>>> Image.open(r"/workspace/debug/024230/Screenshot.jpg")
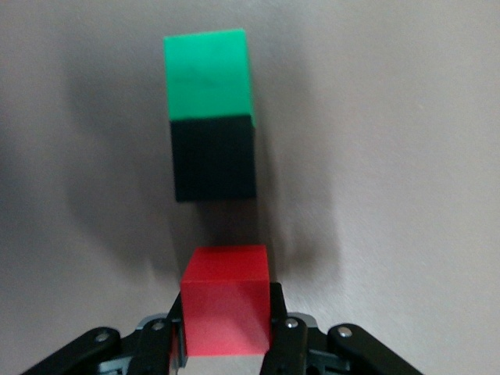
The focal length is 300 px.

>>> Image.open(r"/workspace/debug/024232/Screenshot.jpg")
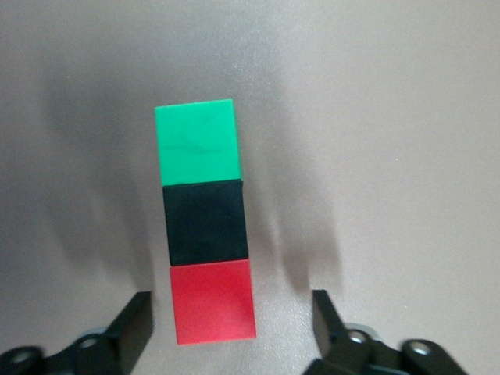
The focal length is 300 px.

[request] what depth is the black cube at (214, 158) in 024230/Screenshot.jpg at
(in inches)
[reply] 5.0 inches.
